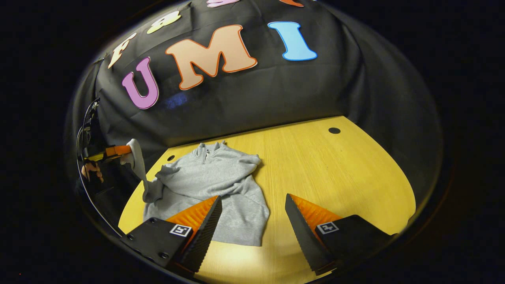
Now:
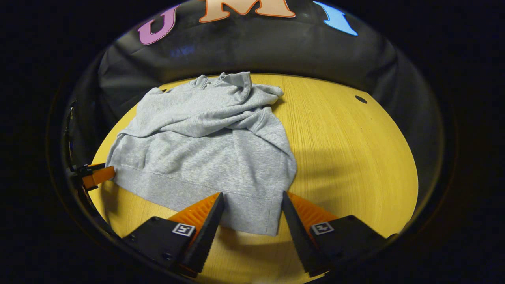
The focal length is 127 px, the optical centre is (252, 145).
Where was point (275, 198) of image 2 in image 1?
[257, 228]
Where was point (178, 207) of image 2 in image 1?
hidden
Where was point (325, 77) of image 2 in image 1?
[299, 119]
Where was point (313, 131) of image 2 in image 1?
[283, 184]
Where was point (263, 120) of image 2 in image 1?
[246, 188]
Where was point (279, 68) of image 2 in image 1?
[259, 125]
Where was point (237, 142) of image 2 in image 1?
[233, 202]
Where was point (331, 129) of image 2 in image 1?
[297, 179]
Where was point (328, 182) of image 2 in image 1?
hidden
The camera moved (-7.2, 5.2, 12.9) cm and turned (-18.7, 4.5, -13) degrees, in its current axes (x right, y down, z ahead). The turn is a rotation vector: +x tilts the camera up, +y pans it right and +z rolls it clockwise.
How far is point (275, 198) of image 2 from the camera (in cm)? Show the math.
Match in image 1: (257, 228)
Lens distortion: too large to triangulate
Depth by eye ≈ 13.1 cm
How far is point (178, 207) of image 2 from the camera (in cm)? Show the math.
Match in image 1: hidden, so can't triangulate
Depth by eye ≈ 12.5 cm
